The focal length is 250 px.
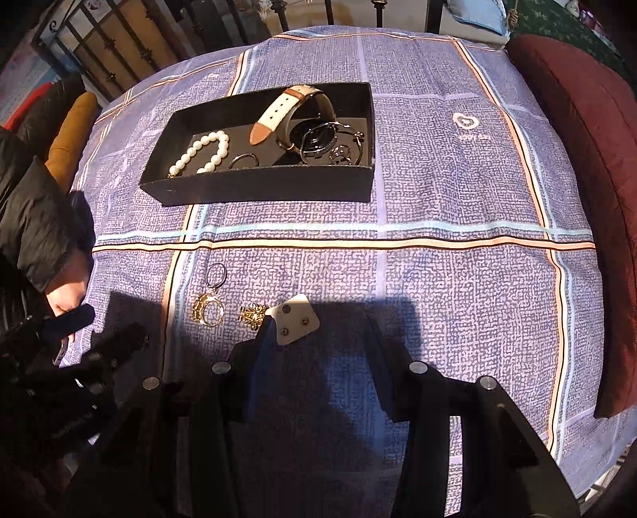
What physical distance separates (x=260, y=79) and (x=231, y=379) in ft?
1.075

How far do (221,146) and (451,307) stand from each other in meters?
0.245

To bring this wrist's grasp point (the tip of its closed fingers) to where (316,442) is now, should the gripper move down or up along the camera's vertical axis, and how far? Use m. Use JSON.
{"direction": "down", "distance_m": 0.084}

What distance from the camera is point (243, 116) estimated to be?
213mm

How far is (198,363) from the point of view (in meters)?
0.157

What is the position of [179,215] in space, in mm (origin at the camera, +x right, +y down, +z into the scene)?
(-132, -40, 206)

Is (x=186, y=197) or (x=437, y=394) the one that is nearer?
(x=437, y=394)

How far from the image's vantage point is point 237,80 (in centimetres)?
25.8

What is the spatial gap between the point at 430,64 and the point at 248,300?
0.341 m

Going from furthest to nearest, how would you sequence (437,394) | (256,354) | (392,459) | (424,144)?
(424,144) → (392,459) → (256,354) → (437,394)

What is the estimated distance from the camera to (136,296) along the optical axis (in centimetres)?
18.2

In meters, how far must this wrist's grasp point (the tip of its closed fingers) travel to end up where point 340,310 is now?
0.031

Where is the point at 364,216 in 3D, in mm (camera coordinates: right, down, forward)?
(34, -31, 177)

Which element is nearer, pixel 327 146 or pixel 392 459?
pixel 392 459

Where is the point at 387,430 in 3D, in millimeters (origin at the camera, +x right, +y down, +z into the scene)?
(45, 110, 123)

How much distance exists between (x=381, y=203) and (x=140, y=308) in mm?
228

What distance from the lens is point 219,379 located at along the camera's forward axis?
0.232 ft

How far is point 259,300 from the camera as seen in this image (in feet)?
0.550

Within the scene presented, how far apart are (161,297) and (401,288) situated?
0.192m

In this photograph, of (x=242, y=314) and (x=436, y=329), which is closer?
(x=436, y=329)

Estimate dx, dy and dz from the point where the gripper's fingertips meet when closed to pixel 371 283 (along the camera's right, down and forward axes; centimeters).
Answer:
(3.5, -2.0, 3.0)

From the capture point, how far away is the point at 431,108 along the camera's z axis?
197mm

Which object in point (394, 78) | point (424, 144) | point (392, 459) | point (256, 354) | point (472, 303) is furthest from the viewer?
point (394, 78)

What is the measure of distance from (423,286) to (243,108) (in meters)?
0.225

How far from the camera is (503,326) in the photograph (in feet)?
0.423

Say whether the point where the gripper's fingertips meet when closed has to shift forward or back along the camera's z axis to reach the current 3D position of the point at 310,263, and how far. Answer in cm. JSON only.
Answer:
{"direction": "forward", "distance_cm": 4.2}

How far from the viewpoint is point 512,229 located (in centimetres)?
14.6
